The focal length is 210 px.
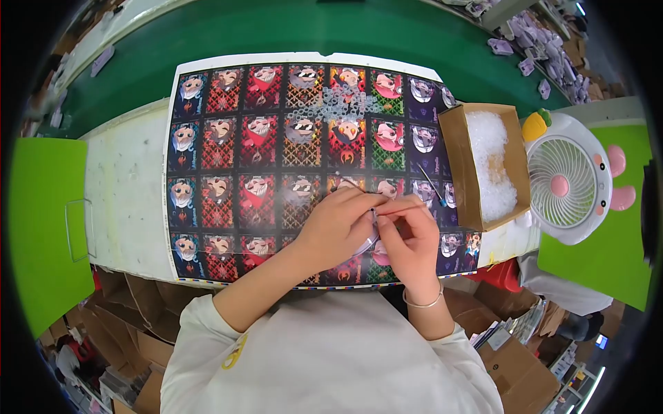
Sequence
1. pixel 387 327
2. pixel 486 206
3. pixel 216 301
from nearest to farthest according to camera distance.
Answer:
pixel 387 327 < pixel 216 301 < pixel 486 206

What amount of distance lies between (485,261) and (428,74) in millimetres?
388

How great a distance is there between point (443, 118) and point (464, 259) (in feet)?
0.874

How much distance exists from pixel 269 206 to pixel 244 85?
202 millimetres

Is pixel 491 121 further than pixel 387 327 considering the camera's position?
Yes

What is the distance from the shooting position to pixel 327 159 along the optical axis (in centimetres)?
30.6

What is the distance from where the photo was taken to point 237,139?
0.285m

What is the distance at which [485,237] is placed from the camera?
1.143 feet

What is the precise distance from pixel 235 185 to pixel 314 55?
244 millimetres

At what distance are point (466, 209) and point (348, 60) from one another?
1.035ft

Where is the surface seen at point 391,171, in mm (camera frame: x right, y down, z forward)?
(90, -62, 317)

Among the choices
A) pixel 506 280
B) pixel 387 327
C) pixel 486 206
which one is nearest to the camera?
pixel 387 327

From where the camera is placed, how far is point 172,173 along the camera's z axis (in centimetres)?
27.0

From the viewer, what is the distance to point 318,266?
0.255m

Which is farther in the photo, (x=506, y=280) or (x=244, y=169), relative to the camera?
(x=506, y=280)

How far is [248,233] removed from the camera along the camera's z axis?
0.991 ft

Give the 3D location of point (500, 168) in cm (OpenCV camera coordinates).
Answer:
(34.6, -8.9, 33.3)

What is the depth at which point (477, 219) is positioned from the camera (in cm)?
28.0

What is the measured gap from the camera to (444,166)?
1.067 ft

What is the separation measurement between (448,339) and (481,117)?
0.386 metres

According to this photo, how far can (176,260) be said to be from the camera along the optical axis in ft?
0.953

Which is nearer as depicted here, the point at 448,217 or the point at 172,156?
the point at 172,156

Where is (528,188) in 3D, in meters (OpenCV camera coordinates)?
(0.381, -0.046, 0.282)
